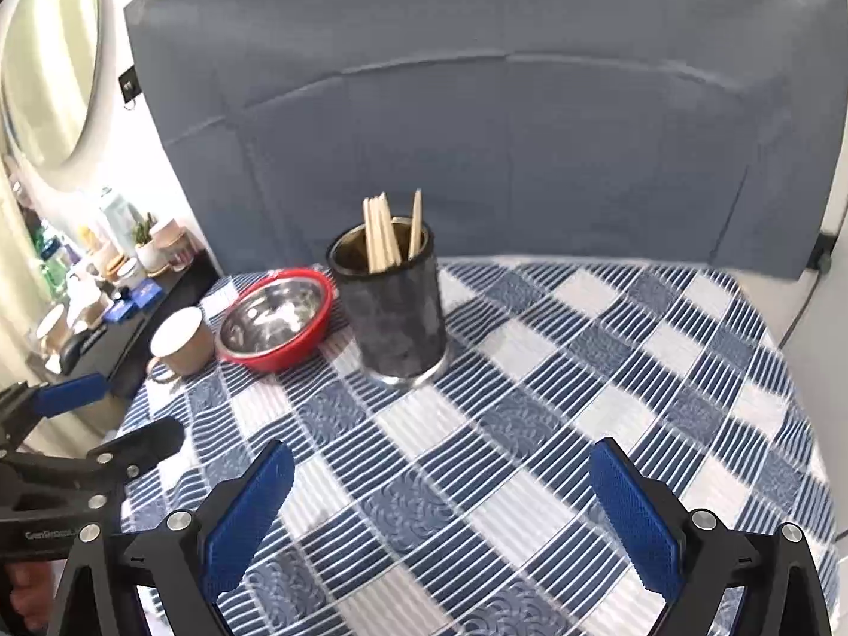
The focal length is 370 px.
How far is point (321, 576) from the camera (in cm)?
28.0
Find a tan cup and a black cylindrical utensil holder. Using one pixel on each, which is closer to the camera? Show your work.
Tan cup: pixel (183, 343), depth ≈ 43.4 cm
Black cylindrical utensil holder: pixel (392, 307), depth ≈ 33.9 cm
Depths: 33.9 < 43.4
Closer to the camera: black cylindrical utensil holder
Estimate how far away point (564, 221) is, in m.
0.49
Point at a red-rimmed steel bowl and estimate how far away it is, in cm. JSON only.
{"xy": [276, 321], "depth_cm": 50.4}
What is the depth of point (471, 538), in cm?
29.6
